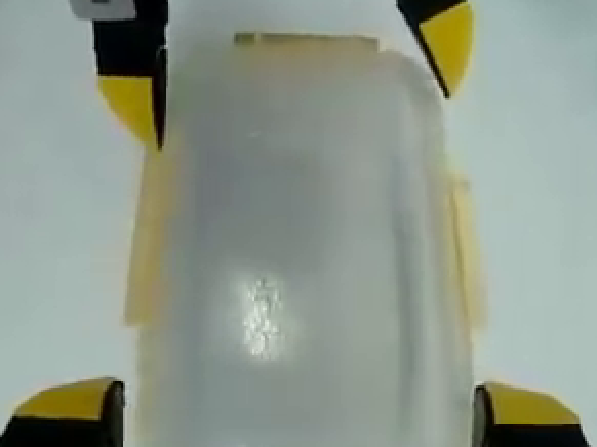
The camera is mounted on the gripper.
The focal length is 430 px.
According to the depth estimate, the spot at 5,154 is 22.6 centimetres from the camera.
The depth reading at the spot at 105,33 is 12.5 centimetres.
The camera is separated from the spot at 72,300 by 20.0 centimetres.
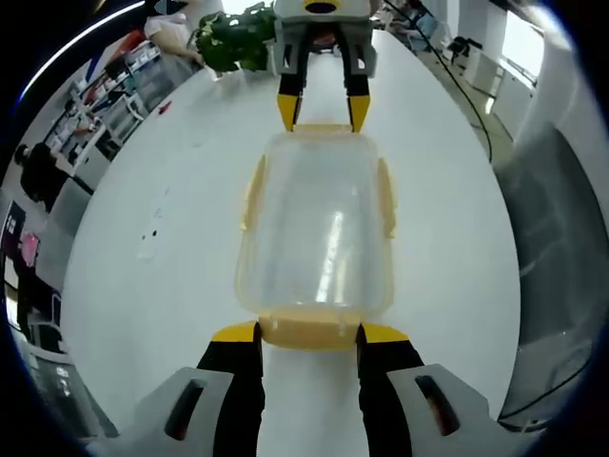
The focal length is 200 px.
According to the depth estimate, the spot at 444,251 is 20.7 centimetres from the camera.
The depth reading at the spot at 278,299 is 20.3 centimetres.
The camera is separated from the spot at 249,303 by 20.8 centimetres.
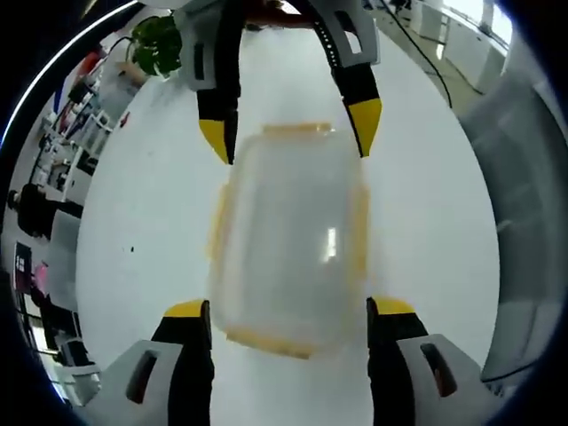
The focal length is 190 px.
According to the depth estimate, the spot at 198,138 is 28.9 centimetres from the camera.
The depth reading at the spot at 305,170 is 22.0 centimetres.
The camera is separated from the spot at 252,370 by 16.1 centimetres.
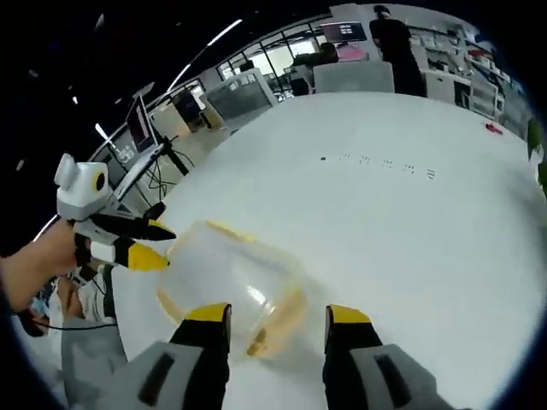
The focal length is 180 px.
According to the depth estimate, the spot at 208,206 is 38.5 centimetres from the camera.
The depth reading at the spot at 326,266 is 19.9 centimetres.
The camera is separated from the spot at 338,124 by 41.3 centimetres.
